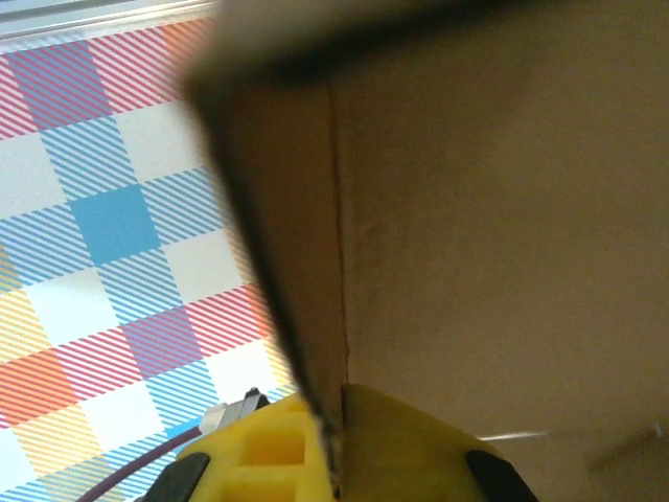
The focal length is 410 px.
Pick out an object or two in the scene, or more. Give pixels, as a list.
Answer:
- brown panel (502, 209)

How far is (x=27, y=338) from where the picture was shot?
52.8 cm

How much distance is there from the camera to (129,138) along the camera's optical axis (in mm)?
514

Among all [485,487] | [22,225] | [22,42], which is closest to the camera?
[485,487]

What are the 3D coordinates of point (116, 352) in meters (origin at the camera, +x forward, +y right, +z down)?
(0.561, -0.293, 0.138)

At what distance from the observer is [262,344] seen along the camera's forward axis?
0.616 metres

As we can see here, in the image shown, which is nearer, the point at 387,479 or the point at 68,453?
the point at 387,479

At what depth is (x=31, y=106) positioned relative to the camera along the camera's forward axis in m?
0.480

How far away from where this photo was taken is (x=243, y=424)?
74 mm

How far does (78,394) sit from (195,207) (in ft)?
0.998

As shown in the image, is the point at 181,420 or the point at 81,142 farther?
the point at 181,420

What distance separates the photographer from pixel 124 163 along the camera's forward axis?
519 mm

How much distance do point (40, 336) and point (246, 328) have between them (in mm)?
266

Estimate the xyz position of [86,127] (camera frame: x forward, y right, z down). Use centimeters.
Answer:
(49.9, -29.9, -15.4)

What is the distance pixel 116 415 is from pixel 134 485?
114 mm

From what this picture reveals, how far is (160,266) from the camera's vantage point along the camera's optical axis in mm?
555

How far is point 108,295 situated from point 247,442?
0.552 meters

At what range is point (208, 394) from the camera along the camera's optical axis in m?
0.608
